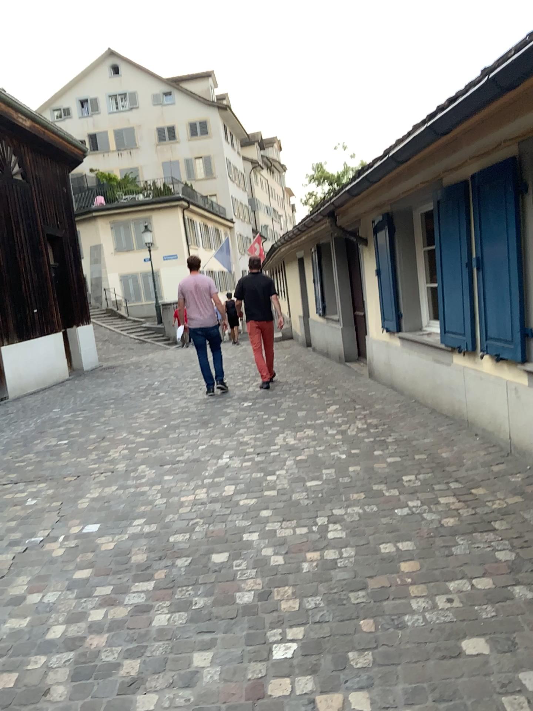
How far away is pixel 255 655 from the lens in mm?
2246

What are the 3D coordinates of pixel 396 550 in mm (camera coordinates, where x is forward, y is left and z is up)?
(2893, -632, -959)

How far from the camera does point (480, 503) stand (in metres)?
3.30

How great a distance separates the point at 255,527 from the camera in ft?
11.0

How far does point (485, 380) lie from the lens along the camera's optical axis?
14.4ft

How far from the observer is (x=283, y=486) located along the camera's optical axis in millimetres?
3938

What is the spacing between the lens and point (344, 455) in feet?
14.5

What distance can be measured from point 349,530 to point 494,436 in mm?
1671

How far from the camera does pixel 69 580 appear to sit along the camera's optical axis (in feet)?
9.77

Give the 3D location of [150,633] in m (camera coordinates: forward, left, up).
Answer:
(2.46, 0.49, -1.16)

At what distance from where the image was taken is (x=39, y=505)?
4.11 m

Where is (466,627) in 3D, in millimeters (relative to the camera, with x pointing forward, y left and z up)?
(2252, -755, -1041)

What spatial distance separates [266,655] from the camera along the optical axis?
2.24m

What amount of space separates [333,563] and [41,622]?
4.42ft

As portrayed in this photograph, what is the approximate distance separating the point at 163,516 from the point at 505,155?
299 cm

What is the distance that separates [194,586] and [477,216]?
299 centimetres

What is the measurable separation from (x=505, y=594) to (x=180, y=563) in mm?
1539

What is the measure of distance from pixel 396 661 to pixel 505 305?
2488mm
